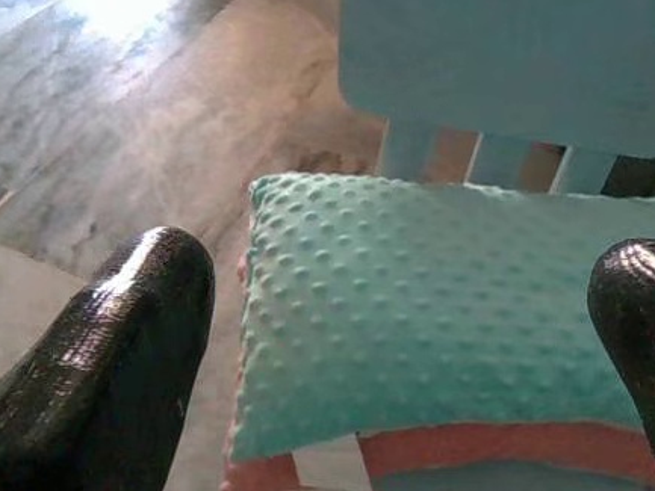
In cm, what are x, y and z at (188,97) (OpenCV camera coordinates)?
(-27.4, -29.6, 123.6)

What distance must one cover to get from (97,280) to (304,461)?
386 millimetres

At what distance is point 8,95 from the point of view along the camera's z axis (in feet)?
3.863

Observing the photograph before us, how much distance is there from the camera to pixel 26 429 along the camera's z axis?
61 millimetres

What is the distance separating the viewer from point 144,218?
1035 millimetres

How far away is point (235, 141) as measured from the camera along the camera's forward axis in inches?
46.26

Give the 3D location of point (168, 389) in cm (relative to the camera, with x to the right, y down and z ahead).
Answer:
(-2.1, 2.0, 8.6)

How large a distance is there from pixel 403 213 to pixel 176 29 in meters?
1.059

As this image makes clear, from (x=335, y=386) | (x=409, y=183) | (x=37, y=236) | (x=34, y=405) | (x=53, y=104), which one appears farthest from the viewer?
(x=53, y=104)

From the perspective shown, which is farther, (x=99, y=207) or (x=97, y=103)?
(x=97, y=103)

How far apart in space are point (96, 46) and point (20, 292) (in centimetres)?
61.4

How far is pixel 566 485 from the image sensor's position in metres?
0.531

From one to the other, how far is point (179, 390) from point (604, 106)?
1.812ft

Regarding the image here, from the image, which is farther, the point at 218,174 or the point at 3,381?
the point at 218,174

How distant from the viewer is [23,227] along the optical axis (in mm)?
996

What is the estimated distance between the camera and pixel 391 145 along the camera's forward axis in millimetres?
580

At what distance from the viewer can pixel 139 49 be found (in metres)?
1.314

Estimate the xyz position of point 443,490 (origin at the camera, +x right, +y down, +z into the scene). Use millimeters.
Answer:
(99, 205, 517)

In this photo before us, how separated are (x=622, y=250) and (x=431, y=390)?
0.343m

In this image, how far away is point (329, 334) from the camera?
1.425 feet

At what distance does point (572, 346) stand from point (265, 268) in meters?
0.235

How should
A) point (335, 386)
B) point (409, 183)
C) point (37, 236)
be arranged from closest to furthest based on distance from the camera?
point (335, 386) < point (409, 183) < point (37, 236)
